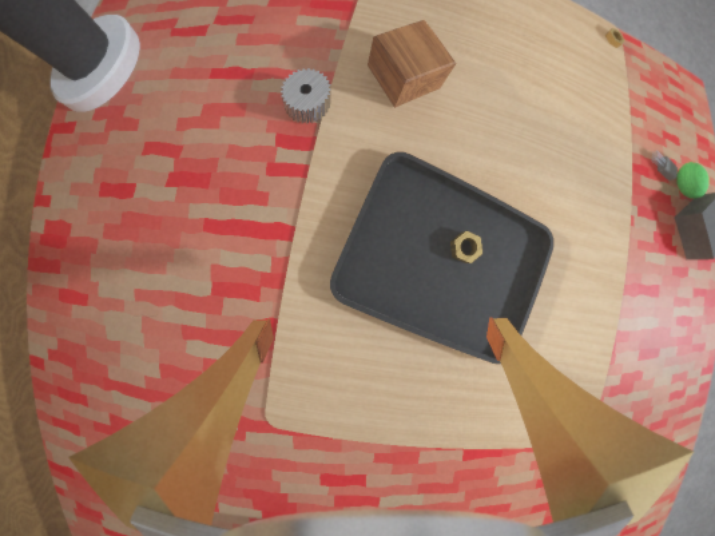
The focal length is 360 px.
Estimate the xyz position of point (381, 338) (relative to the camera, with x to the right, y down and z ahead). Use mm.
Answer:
(16, 49, 241)

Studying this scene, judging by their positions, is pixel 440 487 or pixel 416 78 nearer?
pixel 416 78

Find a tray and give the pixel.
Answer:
(421, 268)

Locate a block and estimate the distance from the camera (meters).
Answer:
[409,62], 0.199 meters

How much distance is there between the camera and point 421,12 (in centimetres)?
24.2

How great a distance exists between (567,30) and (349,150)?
262 mm

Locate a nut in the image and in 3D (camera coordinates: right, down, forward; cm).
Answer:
(475, 247), at (8.1, -1.4, 23.6)

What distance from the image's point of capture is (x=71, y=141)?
223 mm

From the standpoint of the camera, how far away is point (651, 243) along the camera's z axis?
262 mm

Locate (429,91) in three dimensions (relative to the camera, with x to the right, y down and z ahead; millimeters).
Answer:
(52, -131, 238)

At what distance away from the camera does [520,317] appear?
241mm

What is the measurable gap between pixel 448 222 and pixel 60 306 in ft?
1.043

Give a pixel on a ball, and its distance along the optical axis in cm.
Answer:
(692, 179), 23.5 cm

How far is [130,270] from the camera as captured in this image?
22.9 centimetres

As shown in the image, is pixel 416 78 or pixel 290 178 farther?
pixel 290 178

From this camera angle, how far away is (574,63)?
9.96 inches

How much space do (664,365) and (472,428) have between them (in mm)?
235

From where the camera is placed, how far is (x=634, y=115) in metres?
0.261

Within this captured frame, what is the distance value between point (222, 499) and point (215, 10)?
0.405m

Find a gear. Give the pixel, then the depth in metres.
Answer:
(309,103), 0.214 metres

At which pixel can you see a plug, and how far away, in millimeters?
[664,166], 252 millimeters

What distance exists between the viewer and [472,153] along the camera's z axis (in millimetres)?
245
